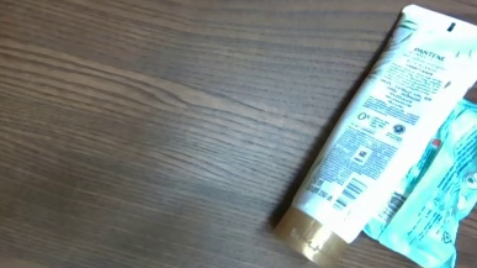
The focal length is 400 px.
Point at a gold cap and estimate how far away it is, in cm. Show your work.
Pixel: (305, 234)
Endpoints: (281, 218), (339, 257)
Size in pixels = √((339 - 281)² + (257 - 218)²) = 70 px
Physical size ≈ 4.7 cm
Distance from the camera = focal length · physical size / size in pixels = 400 · 4.7 / 70 = 26.9 cm
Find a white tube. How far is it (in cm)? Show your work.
Pixel: (441, 51)
Endpoints: (287, 240), (461, 21)
Size in pixels = √((461 - 287)² + (240 - 21)²) = 280 px
Physical size ≈ 20.7 cm
Distance from the camera = focal length · physical size / size in pixels = 400 · 20.7 / 280 = 29.6 cm
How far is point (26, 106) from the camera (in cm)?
30.8
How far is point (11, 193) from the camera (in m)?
0.307
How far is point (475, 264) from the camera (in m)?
0.320
